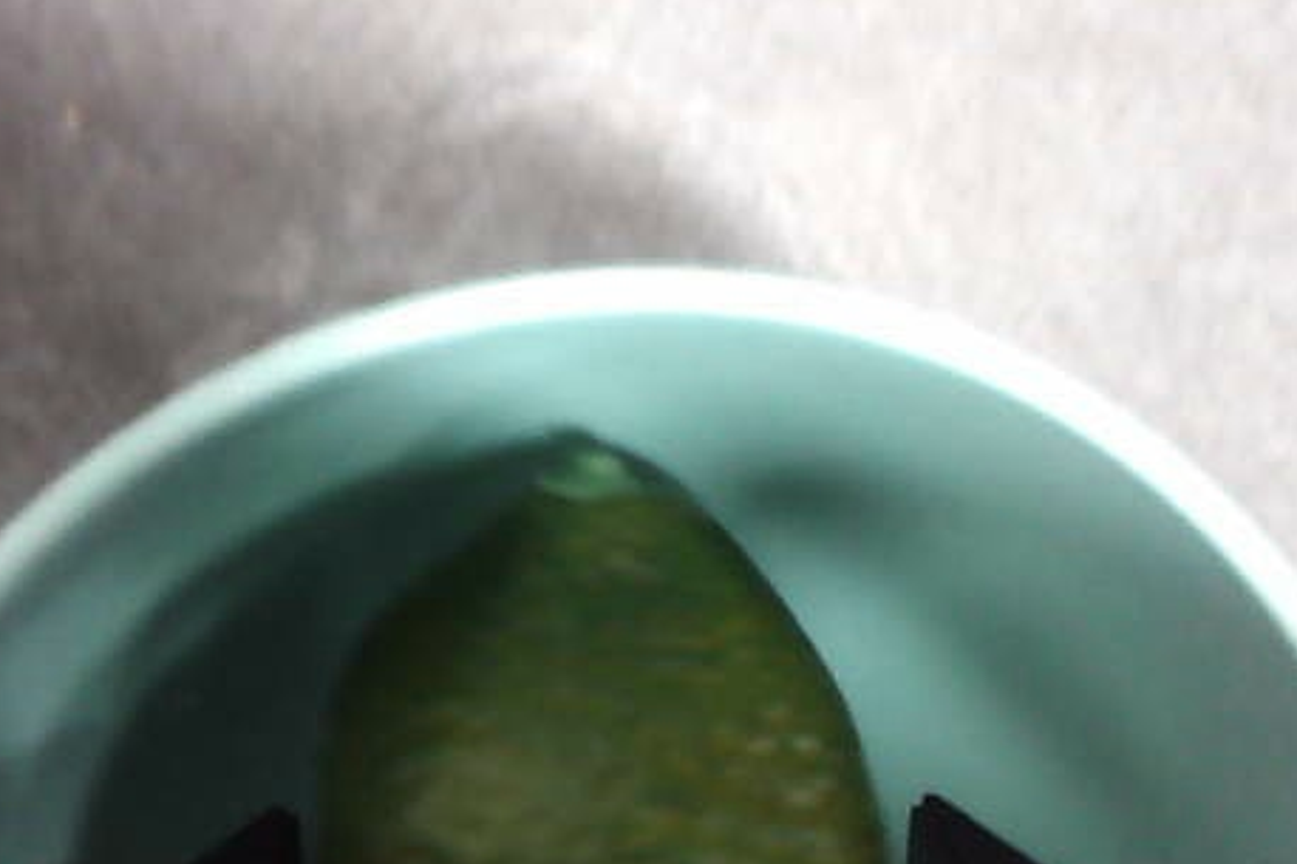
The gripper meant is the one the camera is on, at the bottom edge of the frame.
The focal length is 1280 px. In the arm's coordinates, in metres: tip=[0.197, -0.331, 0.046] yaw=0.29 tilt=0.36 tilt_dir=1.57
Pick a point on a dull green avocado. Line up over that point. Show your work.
Dull green avocado: pixel (590, 842)
Spot straight below the gripper: (620, 840)
Gap right in the picture ≈ -0.006 m
Gap up in the picture ≈ 0.007 m
Picture right, in the arm's axes = (cos(yaw), sin(yaw)) = (cos(0.29), sin(0.29)) = (0.958, 0.286)
Picture up, in the arm's axes = (-sin(yaw), cos(yaw)) = (-0.286, 0.958)
Move = gap right · picture right + gap up · picture up = -0.006 · (0.958, 0.286) + 0.007 · (-0.286, 0.958) = (-0.008, 0.005) m
Goal = tip + move = (0.197, -0.331) + (-0.008, 0.005) = (0.189, -0.326) m
Distance to move = √((-0.008)² + 0.005²) = 0.009 m
Lined up already (within 0.02 m)? 0.009 < 0.02, so yes
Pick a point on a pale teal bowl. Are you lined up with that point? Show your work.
Pale teal bowl: pixel (1100, 647)
Spot straight below the gripper: (620, 840)
Gap right in the picture ≈ 0.041 m
Gap up in the picture ≈ 0.019 m
Picture right, in the arm's axes = (cos(yaw), sin(yaw)) = (cos(0.29), sin(0.29)) = (0.958, 0.286)
Picture up, in the arm's axes = (-sin(yaw), cos(yaw)) = (-0.286, 0.958)
Move = gap right · picture right + gap up · picture up = 0.041 · (0.958, 0.286) + 0.019 · (-0.286, 0.958) = (0.034, 0.030) m
Goal = tip + move = (0.197, -0.331) + (0.034, 0.030) = (0.231, -0.301) m
Distance to move = √(0.034² + 0.030²) = 0.045 m
Lined up (within 0.02 m)? 0.045 ≥ 0.02, so no
